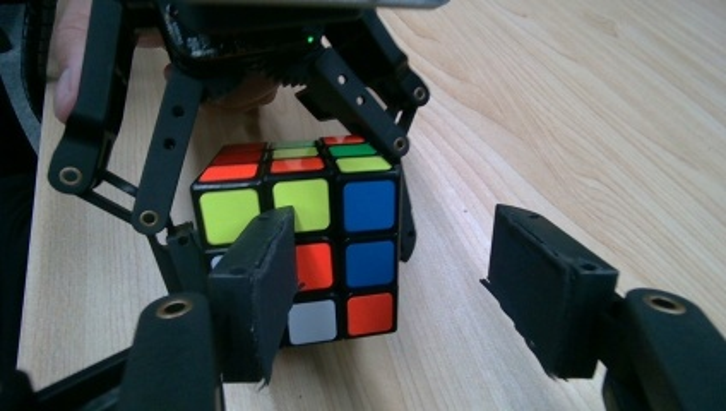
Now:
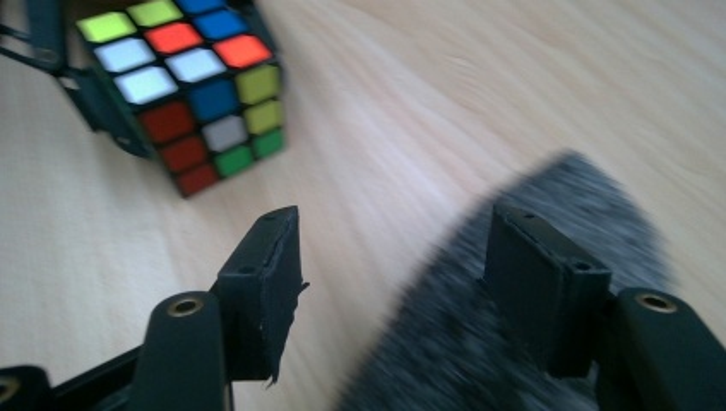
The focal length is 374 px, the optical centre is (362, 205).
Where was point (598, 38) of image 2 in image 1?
out of view
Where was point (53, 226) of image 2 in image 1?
hidden
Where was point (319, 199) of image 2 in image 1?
[448, 361]
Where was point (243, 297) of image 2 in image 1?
on the gripper
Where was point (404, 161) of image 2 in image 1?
hidden
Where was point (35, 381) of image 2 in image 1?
on the gripper
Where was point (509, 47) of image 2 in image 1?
[643, 166]
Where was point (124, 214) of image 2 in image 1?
hidden
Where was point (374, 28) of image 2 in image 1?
[492, 134]
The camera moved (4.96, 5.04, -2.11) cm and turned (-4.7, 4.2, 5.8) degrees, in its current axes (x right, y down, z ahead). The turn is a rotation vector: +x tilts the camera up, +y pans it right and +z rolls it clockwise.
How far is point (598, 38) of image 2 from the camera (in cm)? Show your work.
Same point in image 1: out of view, so can't triangulate
Depth ~ 27.3 cm
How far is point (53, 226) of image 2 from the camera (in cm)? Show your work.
Same point in image 1: hidden, so can't triangulate
Depth ~ 15.8 cm
